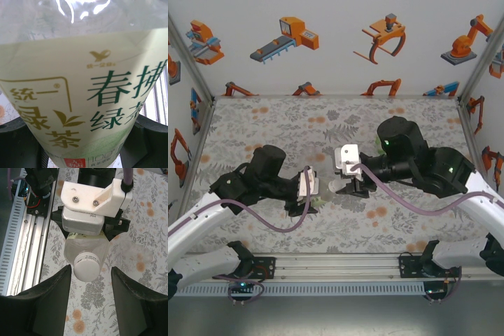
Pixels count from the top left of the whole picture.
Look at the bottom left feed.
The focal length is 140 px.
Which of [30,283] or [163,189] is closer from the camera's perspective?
[30,283]

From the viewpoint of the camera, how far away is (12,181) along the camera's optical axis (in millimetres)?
509

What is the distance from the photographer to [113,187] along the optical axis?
0.11 meters

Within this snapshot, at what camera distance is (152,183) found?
0.65 meters

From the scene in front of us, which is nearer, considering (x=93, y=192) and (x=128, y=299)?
(x=128, y=299)

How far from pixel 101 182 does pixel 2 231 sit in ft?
1.35

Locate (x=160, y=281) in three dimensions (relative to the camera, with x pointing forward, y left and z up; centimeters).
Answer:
(55.9, -32.4, -12.4)

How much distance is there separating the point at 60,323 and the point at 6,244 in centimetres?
44.7

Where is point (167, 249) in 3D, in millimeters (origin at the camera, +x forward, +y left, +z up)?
(597, -380, 13)

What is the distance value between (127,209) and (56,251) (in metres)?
0.35

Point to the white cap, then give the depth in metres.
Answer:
(88, 267), 0.146 metres

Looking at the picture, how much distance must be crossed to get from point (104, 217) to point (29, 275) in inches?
15.89

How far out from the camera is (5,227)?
48.3 cm

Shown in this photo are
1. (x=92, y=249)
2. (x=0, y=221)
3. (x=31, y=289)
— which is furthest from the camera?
(x=0, y=221)

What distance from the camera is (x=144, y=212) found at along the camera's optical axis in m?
0.61

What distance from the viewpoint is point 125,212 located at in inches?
23.17

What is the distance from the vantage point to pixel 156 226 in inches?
24.00

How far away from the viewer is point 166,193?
66.0 centimetres
